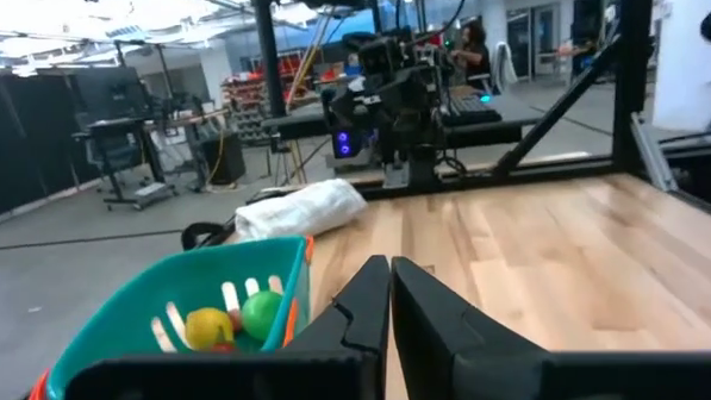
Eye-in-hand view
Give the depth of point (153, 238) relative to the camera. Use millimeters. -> 2729 millimeters
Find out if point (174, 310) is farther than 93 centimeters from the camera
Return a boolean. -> false
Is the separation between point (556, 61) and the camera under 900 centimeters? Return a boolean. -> true
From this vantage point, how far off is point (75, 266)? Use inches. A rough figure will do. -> 99 inches
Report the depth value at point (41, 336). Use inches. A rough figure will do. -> 74 inches
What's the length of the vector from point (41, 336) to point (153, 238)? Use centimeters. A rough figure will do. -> 95 centimeters
